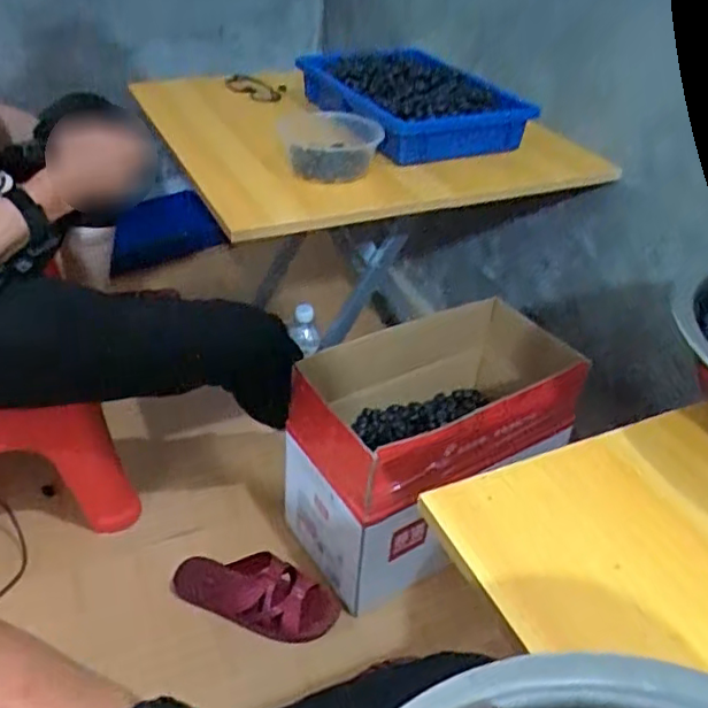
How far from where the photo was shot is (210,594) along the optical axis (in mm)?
961

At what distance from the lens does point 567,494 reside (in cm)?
50.4

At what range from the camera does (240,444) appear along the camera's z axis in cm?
120.9

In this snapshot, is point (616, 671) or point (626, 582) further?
point (626, 582)

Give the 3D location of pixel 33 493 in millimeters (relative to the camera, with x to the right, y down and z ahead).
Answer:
(-486, 212, 1058)

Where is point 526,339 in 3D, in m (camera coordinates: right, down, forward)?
(0.278, -0.023, 1.118)

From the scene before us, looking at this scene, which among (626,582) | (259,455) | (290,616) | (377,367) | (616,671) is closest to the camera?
(616,671)

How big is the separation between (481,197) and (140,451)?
2.354 feet

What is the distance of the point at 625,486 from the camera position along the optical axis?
50.7 centimetres

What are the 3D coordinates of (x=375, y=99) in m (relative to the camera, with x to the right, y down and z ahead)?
(0.036, -0.432, 1.181)

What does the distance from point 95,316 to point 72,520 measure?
40.4cm

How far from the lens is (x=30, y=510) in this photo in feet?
3.505

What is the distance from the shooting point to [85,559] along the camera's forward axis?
1056mm

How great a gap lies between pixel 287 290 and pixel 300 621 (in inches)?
36.38

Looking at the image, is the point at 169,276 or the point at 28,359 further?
the point at 169,276

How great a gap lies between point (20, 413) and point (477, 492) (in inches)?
24.35

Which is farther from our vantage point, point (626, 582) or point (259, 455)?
point (259, 455)

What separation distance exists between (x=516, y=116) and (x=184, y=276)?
1.012 m

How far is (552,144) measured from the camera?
1.052m

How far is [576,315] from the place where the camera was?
3.831ft

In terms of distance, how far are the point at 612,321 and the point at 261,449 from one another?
2.004 feet

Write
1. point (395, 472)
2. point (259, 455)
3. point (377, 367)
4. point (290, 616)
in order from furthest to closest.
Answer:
point (259, 455) > point (377, 367) > point (290, 616) > point (395, 472)

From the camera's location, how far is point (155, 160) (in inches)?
60.29
